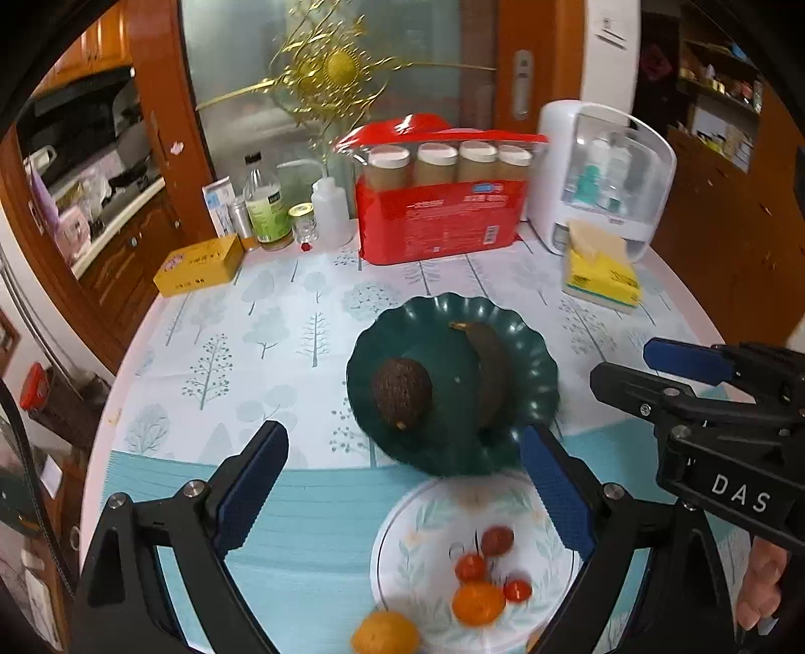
- For the part of the yellow tin near (199, 264) to be deleted by the crop, which half of the frame should be trimmed off, left or right?
- left
- Suppose the brown avocado and the yellow tissue pack swapped positions. From the camera's view, which side of the brown avocado would the yellow tissue pack sit on, right or left?
- left
- Holding which one near the lens would let the robot see less of the scene, the brown avocado or the dark green scalloped plate near (524, 347)?
- the dark green scalloped plate
- If I pad the canvas so the dark green scalloped plate near (524, 347) ends up centred, which side needs no padding, right or left?
- left
- If the brown avocado and the dark green scalloped plate near (524, 347) were each packed in a box cut exactly to size, which box would the brown avocado go into, the bigger box or the smaller box?
- the smaller box
- Someone behind the camera is looking at the orange fruit near (478, 602). Which way should they turn their head to see the yellow tissue pack, right or left?
- right
